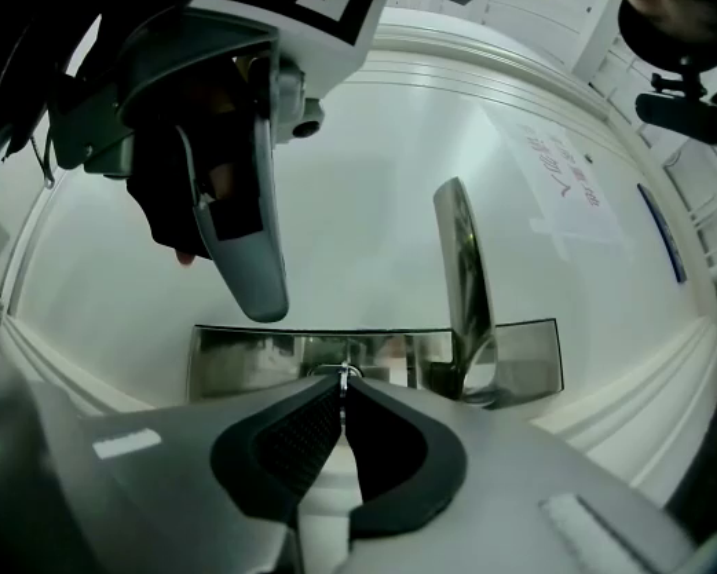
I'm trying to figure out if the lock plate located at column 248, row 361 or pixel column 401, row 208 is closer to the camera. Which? the lock plate located at column 248, row 361
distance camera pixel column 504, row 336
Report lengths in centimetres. 15.7 cm
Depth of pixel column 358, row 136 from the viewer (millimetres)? 230 mm
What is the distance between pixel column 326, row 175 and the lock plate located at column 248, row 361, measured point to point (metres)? 0.199 m
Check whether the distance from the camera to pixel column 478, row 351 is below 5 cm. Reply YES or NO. NO
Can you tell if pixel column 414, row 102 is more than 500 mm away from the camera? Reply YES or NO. NO
